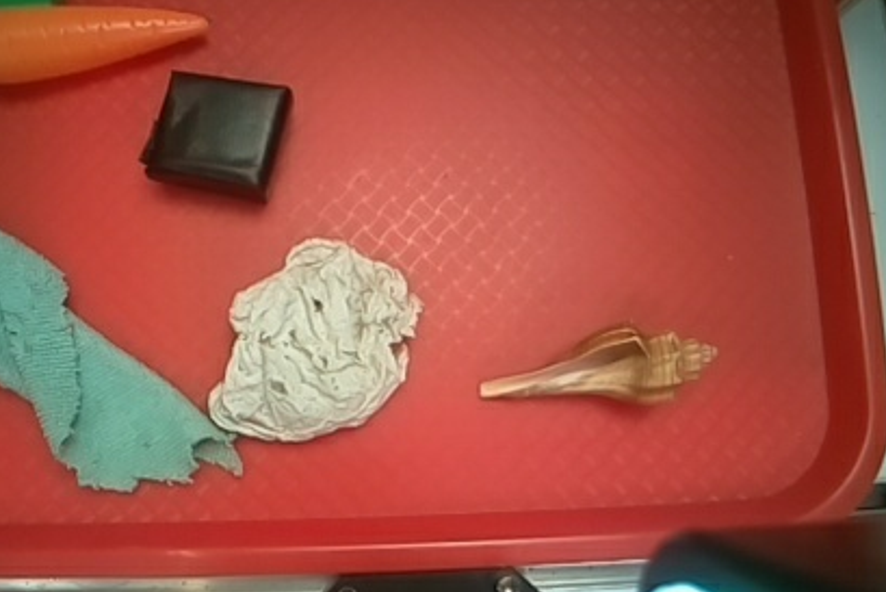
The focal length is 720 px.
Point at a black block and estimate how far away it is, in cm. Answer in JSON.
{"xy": [219, 137], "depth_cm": 27.5}
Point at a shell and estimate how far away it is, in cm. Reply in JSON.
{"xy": [611, 367], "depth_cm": 26.8}
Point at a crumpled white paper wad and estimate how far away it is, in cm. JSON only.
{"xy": [321, 341], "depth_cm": 26.6}
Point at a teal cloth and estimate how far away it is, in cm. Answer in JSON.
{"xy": [16, 350], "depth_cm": 28.2}
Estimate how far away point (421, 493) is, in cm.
28.8
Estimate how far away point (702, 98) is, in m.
0.299
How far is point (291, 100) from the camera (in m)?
0.284
